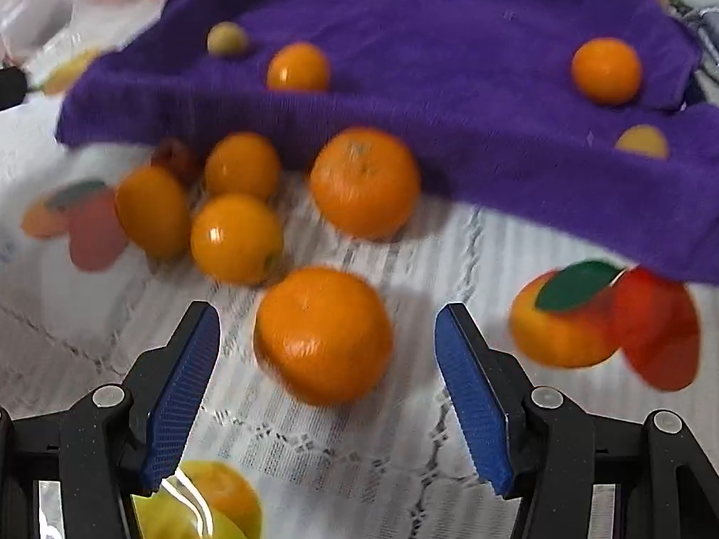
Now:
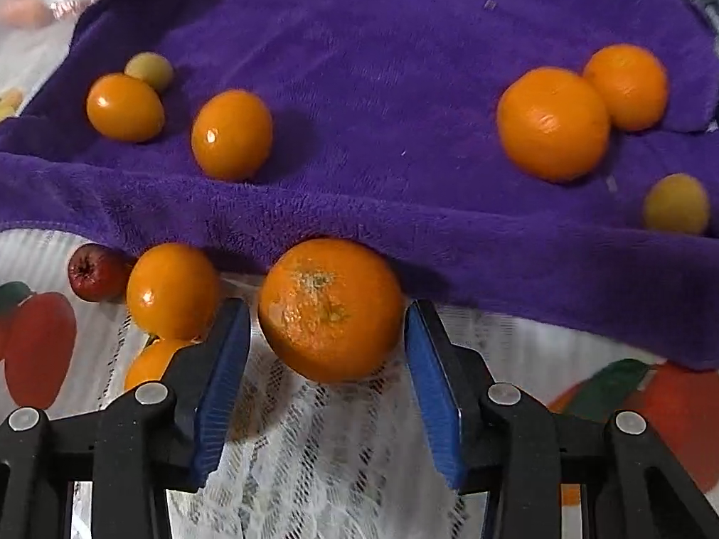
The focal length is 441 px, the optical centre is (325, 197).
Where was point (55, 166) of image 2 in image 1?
[153, 78]
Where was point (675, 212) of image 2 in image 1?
[640, 145]
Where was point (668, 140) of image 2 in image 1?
[645, 115]
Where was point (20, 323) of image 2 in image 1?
[89, 208]
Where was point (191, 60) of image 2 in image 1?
[263, 35]
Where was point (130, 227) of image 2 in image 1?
[212, 128]
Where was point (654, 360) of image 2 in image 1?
[626, 264]
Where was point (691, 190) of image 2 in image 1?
[654, 134]
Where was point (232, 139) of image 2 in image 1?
[300, 74]
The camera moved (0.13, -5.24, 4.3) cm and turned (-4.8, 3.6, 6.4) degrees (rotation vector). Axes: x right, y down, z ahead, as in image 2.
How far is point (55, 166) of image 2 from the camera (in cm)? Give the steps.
In image 1: (153, 78)
Lens distortion: too large to triangulate
Depth by eye ≈ 14.9 cm
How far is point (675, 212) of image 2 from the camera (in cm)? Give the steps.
In image 1: (640, 145)
Lens distortion: too large to triangulate
Depth by eye ≈ 11.4 cm
